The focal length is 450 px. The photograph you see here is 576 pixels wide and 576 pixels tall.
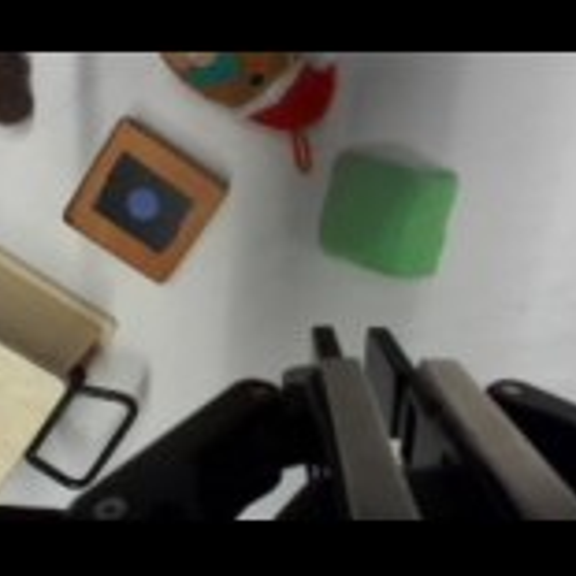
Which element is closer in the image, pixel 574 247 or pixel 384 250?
pixel 384 250

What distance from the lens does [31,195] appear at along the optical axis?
1.149 ft

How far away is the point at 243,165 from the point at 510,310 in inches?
10.29

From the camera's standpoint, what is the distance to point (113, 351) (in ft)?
1.29

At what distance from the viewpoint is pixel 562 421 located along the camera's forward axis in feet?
0.33

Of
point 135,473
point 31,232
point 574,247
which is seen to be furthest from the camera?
point 574,247

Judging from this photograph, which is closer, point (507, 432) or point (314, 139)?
point (507, 432)

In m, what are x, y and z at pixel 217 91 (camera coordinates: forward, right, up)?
(0.283, -0.045, 0.125)

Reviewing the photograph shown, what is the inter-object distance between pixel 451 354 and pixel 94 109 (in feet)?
1.18

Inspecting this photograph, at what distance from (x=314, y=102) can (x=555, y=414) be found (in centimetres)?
25.0

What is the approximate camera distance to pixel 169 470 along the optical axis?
8.4 centimetres

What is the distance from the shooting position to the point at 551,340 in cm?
41.2

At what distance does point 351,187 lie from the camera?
0.34 metres

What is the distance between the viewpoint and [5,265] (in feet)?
1.18

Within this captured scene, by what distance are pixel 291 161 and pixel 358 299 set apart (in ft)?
0.42

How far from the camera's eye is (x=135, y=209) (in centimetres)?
32.3

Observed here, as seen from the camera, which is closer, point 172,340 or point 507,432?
point 507,432

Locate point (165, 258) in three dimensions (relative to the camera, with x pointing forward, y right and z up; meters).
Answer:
(0.334, -0.093, 0.022)

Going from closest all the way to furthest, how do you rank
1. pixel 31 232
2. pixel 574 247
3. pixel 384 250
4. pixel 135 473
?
pixel 135 473, pixel 384 250, pixel 31 232, pixel 574 247

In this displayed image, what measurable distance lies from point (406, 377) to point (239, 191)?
271mm

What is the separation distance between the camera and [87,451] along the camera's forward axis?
0.42 metres

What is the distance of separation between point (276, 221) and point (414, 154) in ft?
0.39

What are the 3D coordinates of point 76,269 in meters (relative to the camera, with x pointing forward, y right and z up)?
(0.369, -0.178, 0.016)
